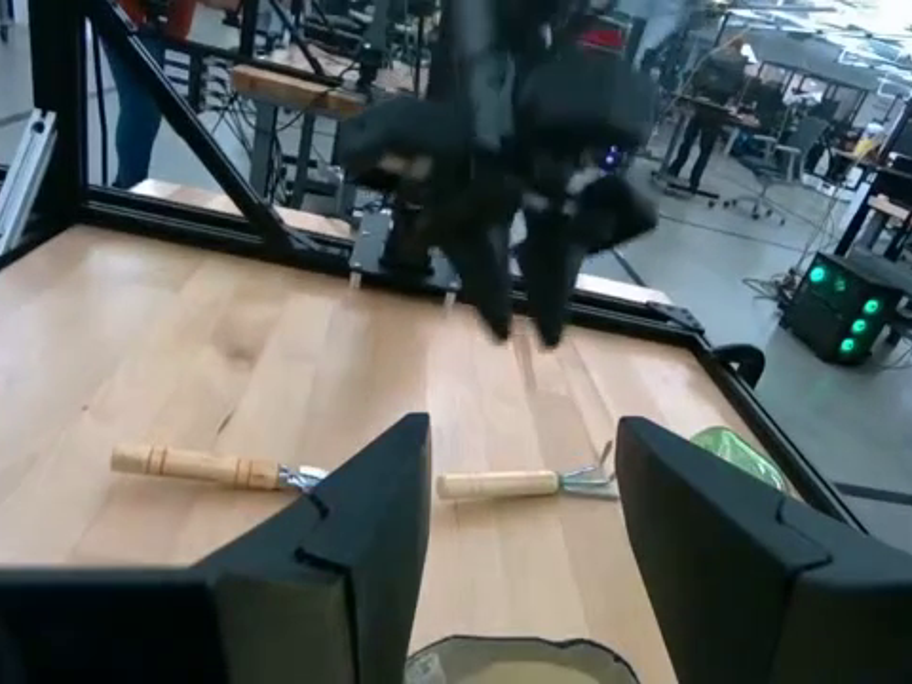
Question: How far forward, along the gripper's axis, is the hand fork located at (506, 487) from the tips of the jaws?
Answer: 267mm.

